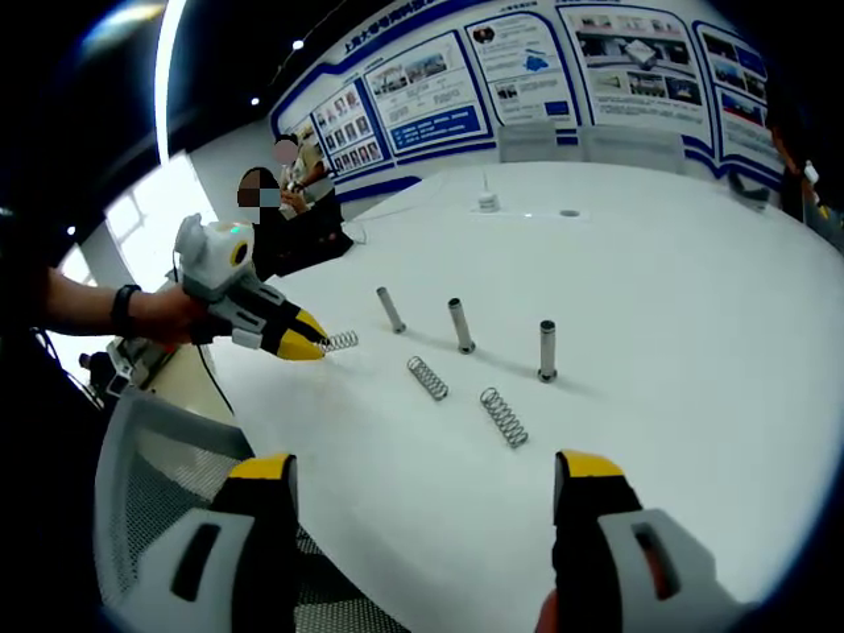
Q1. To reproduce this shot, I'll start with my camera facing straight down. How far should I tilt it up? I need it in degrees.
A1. 55

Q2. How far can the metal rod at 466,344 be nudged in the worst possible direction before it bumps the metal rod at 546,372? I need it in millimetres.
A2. 71

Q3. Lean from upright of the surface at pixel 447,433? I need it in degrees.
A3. 90

